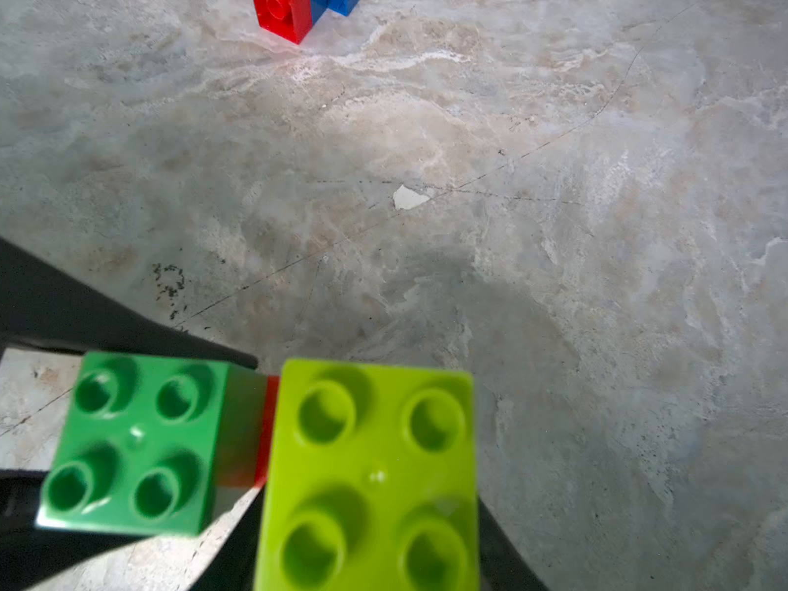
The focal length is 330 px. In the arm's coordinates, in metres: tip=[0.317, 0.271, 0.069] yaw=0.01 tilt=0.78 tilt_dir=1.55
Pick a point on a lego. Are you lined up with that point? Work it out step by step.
Lego: pixel (370, 508)
Spot straight below the gripper: (359, 481)
Gap right in the picture ≈ -0.001 m
Gap up in the picture ≈ 0.006 m (measured in the arm's xy plane; from this camera angle, the point appears below the landing spot)
Picture right, in the arm's axes = (cos(yaw), sin(yaw)) = (cos(0.01), sin(0.01)) = (1.000, 0.010)
Picture up, in the arm's axes = (-sin(yaw), cos(yaw)) = (-0.010, 1.000)
Move = gap right · picture right + gap up · picture up = -0.001 · (1.000, 0.010) + 0.006 · (-0.010, 1.000) = (-0.001, 0.006) m
Target = tip + move = (0.317, 0.271) + (-0.001, 0.006) = (0.316, 0.277) m
Length of the move = √((-0.001)² + 0.006²) = 0.006 m
Lined up (within 0.02 m)? 0.006 < 0.02, so yes
